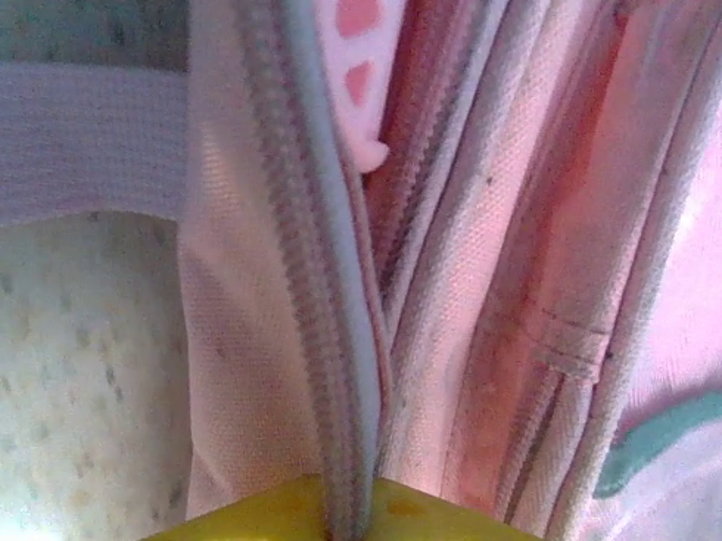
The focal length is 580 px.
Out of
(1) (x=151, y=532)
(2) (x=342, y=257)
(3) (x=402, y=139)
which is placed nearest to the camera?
(2) (x=342, y=257)

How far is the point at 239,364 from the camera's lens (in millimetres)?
92

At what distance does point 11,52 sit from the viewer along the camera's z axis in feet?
0.291

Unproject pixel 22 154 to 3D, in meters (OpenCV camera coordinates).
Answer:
(-0.053, -0.018, 0.089)

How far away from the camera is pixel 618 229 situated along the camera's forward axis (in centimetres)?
10.5

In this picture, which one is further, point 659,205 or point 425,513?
point 659,205

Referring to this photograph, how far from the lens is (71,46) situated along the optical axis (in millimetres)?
95

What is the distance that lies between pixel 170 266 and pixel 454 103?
0.217 feet

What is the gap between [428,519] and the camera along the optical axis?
7.3 centimetres

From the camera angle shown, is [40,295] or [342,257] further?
[40,295]

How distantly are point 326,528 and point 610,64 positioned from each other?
0.092 meters

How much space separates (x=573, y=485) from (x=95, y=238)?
0.103m

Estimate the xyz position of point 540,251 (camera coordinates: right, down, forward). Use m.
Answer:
(0.034, -0.004, 0.112)

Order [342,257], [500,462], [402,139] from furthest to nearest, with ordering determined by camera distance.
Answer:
[500,462]
[402,139]
[342,257]

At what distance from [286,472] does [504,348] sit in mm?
50

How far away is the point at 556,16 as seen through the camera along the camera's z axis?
93 millimetres

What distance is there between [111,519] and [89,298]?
5.5 cm

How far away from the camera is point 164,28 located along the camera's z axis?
0.106 metres

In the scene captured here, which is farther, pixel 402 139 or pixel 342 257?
pixel 402 139

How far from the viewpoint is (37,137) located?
89mm

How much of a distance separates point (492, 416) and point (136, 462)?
0.080 meters

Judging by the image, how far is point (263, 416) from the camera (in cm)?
9.1

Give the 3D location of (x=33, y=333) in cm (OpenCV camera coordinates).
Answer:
(-6.0, 1.2, 10.2)
